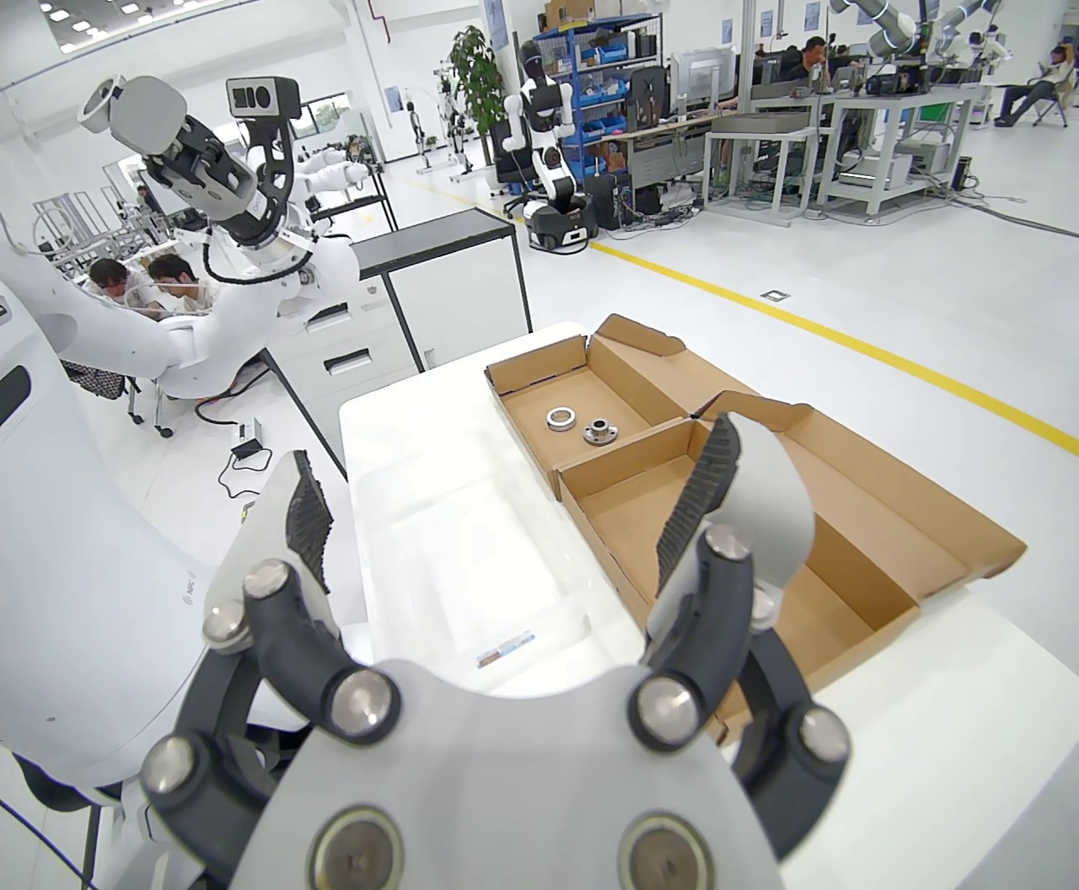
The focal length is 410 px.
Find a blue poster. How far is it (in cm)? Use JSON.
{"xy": [496, 19], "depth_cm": 424.2}
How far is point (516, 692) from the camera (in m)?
0.404
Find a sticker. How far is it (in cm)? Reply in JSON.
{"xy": [515, 644], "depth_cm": 44.1}
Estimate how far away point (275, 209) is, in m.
0.407
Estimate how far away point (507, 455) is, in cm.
67.4
